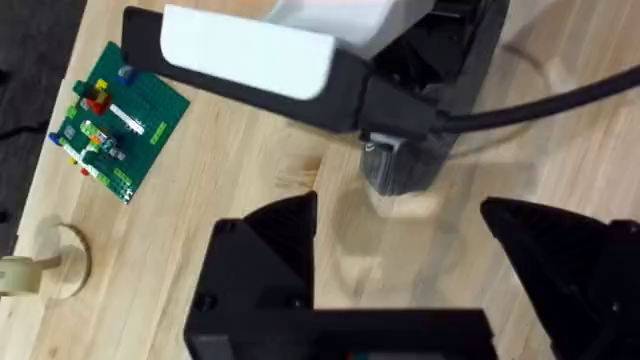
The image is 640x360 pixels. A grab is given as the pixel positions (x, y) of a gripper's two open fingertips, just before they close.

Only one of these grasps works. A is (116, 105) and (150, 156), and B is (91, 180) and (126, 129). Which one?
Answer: B

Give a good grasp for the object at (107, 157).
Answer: [[86, 177], [122, 123]]

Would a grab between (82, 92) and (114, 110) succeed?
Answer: Yes

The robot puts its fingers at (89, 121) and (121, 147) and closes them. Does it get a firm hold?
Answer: No

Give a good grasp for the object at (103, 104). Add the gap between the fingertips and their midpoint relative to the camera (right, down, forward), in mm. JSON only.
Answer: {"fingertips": [[82, 107], [116, 86]], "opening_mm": 63, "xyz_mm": [-294, -116, 491]}

